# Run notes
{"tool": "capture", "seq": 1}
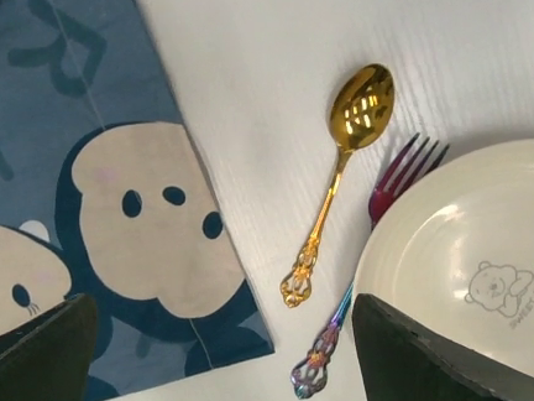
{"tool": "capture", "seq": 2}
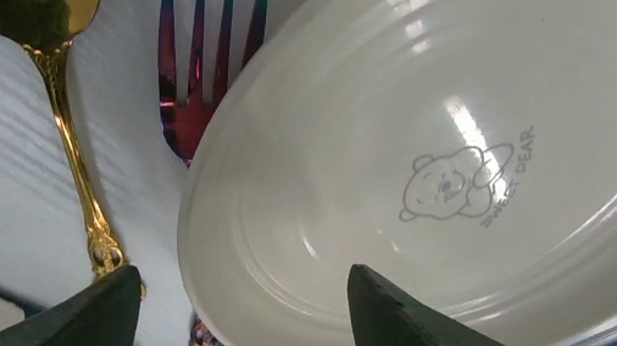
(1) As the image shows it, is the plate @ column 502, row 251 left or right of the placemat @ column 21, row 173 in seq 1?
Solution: right
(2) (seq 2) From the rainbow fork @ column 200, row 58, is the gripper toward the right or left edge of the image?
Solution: right
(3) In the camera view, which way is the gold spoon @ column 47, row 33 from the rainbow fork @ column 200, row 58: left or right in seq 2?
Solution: left
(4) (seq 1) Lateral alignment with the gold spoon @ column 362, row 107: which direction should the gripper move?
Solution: right
